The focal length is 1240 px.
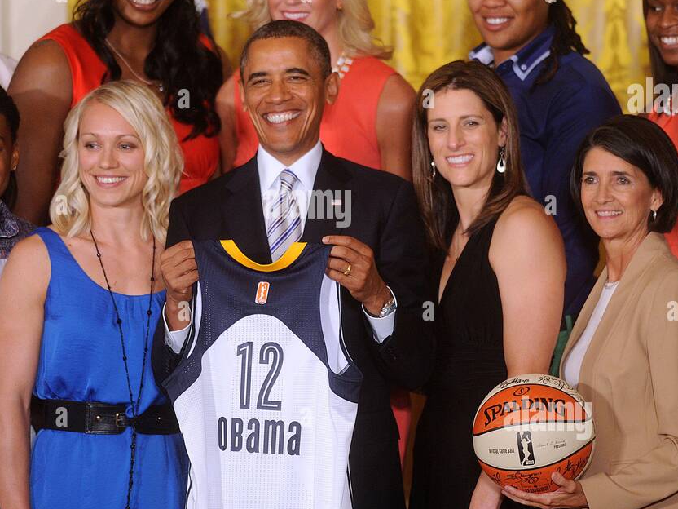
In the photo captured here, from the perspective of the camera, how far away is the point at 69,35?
179 inches

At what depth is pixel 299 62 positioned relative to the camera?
3782 millimetres

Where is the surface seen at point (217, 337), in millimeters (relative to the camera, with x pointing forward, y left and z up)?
(3635, 359, -244)

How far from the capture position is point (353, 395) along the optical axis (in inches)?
142

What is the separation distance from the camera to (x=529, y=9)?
15.4 ft

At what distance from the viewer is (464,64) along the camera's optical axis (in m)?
3.91

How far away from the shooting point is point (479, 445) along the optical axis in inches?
139

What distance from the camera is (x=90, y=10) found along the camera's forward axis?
4.57 m

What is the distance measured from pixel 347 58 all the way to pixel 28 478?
1894mm

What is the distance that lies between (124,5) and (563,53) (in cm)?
166

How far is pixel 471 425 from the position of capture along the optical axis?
12.2ft

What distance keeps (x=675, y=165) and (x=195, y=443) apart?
1.70 meters

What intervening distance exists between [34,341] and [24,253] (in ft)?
0.89

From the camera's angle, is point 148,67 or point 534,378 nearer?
point 534,378

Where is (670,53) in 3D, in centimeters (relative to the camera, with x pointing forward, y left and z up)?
(473, -126, 77)

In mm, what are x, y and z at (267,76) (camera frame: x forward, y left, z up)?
(3774, 218, 545)

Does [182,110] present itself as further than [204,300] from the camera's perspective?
Yes

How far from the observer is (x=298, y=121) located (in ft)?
12.3

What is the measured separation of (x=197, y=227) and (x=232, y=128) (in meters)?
1.00

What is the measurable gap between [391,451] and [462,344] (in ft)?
1.28
